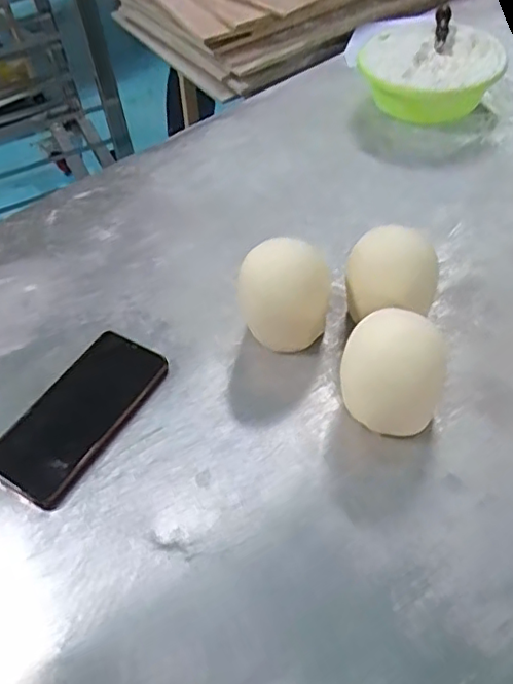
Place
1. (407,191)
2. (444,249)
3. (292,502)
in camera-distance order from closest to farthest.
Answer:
1. (292,502)
2. (444,249)
3. (407,191)

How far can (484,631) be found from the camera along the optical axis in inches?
15.35

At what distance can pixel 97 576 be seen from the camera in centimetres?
42.9

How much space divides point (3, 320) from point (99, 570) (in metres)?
0.278

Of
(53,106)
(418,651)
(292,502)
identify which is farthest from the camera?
(53,106)

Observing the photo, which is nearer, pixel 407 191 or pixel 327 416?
pixel 327 416

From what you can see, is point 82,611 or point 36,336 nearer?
point 82,611

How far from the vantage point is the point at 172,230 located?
66.6 cm

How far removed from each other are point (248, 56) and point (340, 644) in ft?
2.583

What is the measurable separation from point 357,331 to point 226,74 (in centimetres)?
59.9

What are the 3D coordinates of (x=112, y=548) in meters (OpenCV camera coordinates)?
(-0.103, 0.147, 0.440)

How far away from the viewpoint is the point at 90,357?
21.84 inches

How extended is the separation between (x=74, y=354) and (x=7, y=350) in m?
0.068

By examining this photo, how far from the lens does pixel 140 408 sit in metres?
0.516

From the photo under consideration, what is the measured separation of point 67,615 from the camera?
1.361 ft

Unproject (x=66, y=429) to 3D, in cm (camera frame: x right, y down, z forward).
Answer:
(-15.5, 7.1, 50.1)

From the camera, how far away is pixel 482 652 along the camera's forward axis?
38.2 cm

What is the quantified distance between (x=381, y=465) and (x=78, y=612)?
0.239m

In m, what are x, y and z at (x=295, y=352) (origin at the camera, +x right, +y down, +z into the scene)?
(0.034, 0.009, 0.538)

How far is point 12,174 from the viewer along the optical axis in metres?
1.508

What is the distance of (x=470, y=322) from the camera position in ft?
1.813

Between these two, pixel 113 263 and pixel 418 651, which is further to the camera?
pixel 113 263

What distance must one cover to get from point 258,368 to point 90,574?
210mm
